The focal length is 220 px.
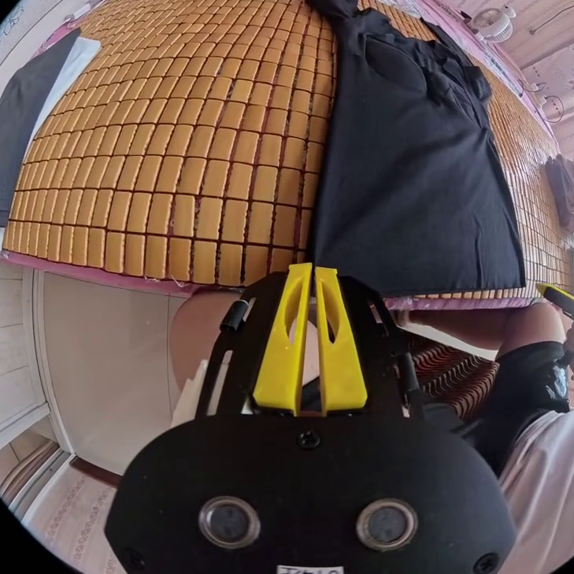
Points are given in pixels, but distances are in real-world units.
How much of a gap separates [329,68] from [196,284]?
17.95 inches

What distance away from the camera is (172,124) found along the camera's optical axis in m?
0.258

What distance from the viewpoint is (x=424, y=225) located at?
1.034ft

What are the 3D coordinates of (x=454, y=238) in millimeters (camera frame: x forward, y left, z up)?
(329, -310, 85)

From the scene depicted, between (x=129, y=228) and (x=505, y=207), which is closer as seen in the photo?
(x=129, y=228)

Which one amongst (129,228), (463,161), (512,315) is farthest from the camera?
(512,315)

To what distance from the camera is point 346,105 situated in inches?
11.20

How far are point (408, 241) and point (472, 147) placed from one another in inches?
13.95

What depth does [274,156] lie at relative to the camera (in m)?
0.281

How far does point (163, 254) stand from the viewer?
0.886ft

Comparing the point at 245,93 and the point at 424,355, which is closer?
the point at 245,93

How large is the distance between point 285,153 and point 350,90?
0.190m

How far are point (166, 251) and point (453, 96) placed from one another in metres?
0.707

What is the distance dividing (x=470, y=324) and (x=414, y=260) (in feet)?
2.539

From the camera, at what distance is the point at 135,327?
0.942m

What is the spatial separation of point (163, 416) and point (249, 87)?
4.494 feet

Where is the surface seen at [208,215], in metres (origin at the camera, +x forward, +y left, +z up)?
(0.271, 0.104, 0.090)

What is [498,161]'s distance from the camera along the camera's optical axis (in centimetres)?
35.2

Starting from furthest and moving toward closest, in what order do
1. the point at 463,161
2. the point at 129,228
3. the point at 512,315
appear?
1. the point at 512,315
2. the point at 463,161
3. the point at 129,228

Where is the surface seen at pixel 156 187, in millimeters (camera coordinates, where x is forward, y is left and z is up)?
(260, 184, 130)

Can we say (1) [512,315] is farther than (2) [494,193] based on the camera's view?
Yes

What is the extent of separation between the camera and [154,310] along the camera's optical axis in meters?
0.955

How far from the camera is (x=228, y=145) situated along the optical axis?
0.272m
